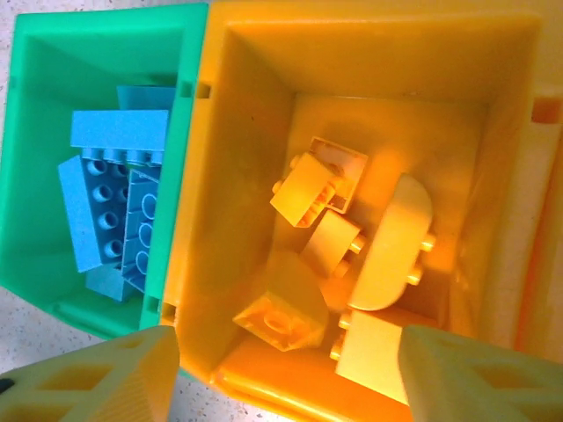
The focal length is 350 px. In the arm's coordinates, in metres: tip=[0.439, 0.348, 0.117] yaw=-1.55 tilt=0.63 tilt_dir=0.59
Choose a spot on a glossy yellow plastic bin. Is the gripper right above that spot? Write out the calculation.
Glossy yellow plastic bin: at (423, 91)
Spot straight below the gripper: (342, 297)
Offset right in the image ≈ 0.038 m
Offset up in the image ≈ 0.094 m
Image right, in the arm's axes = (cos(yaw), sin(yaw)) = (cos(-1.55), sin(-1.55)) = (0.021, -1.000)
Image up, in the arm's axes = (-sin(yaw), cos(yaw)) = (1.000, 0.021)
Move = offset right × image right + offset up × image up = 0.038 × (0.021, -1.000) + 0.094 × (1.000, 0.021) = (0.095, -0.036) m
Goal = tip + move = (0.439, 0.348) + (0.095, -0.036) = (0.534, 0.312) m
Length of the move = √(0.095² + (-0.036)²) = 0.102 m
Lined up (within 0.02 m)? 0.102 ≥ 0.02, so no
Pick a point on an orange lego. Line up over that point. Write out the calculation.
Orange lego: at (288, 314)
Spot straight below the gripper: (342, 297)
Offset right in the image ≈ -0.016 m
Offset up in the image ≈ -0.003 m
Image right, in the arm's axes = (cos(yaw), sin(yaw)) = (cos(-1.55), sin(-1.55)) = (0.021, -1.000)
Image up, in the arm's axes = (-sin(yaw), cos(yaw)) = (1.000, 0.021)
Move = offset right × image right + offset up × image up = -0.016 × (0.021, -1.000) + (-0.003) × (1.000, 0.021) = (-0.003, 0.016) m
Goal = tip + move = (0.439, 0.348) + (-0.003, 0.016) = (0.436, 0.364) m
Length of the move = √((-0.003)² + 0.016²) = 0.016 m
Lined up to begin with (within 0.02 m)? 0.016 < 0.02, so yes
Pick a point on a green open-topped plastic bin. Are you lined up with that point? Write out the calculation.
Green open-topped plastic bin: at (71, 57)
Spot straight below the gripper: (342, 297)
Offset right in the image ≈ -0.141 m
Offset up in the image ≈ 0.129 m
Image right, in the arm's axes = (cos(yaw), sin(yaw)) = (cos(-1.55), sin(-1.55)) = (0.021, -1.000)
Image up, in the arm's axes = (-sin(yaw), cos(yaw)) = (1.000, 0.021)
Move = offset right × image right + offset up × image up = -0.141 × (0.021, -1.000) + 0.129 × (1.000, 0.021) = (0.126, 0.144) m
Goal = tip + move = (0.439, 0.348) + (0.126, 0.144) = (0.565, 0.492) m
Length of the move = √(0.126² + 0.144²) = 0.191 m
Lined up (within 0.02 m)? 0.191 ≥ 0.02, so no
